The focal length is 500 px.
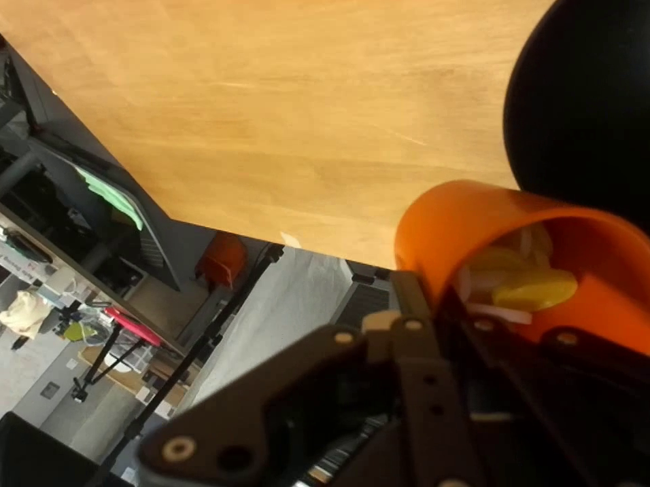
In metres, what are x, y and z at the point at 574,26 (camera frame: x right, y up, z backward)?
(0.084, 0.073, -0.167)

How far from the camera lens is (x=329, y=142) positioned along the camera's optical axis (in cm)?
38.7

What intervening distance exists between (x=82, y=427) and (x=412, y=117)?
4.578 m

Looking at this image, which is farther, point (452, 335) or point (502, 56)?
point (502, 56)

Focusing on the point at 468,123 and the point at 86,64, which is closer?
the point at 468,123

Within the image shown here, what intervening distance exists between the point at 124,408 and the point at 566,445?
182.95 inches

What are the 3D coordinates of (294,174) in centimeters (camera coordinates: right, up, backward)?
(-2.8, 6.3, -45.5)

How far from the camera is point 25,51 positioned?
554mm

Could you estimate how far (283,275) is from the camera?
2064 mm

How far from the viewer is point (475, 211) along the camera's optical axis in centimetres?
15.4

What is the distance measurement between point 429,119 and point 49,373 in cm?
503.4

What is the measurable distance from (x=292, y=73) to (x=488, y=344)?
0.911 ft

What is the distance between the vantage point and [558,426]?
0.277 feet

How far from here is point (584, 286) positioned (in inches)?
6.73

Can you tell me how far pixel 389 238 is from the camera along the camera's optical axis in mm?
449

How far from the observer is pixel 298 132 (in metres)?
0.401

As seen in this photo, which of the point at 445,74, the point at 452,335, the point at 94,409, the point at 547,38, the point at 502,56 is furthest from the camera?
the point at 94,409
